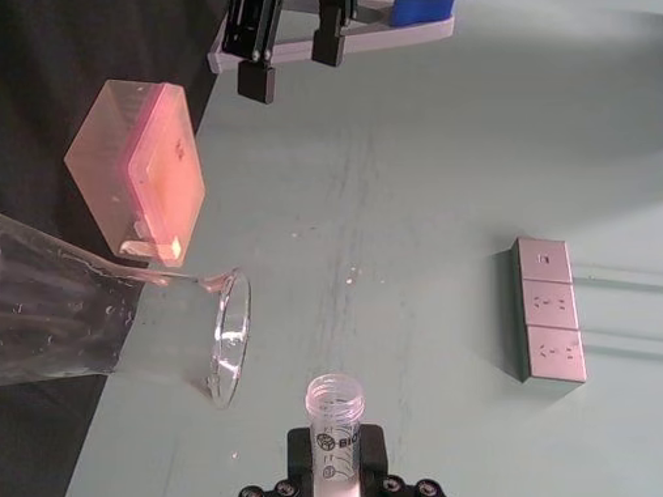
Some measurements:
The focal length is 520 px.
the spot at [549, 148] depth value (cm) ... 106.0
deeper object, the test tube vs the spot at [234, 41] ... spot at [234, 41]
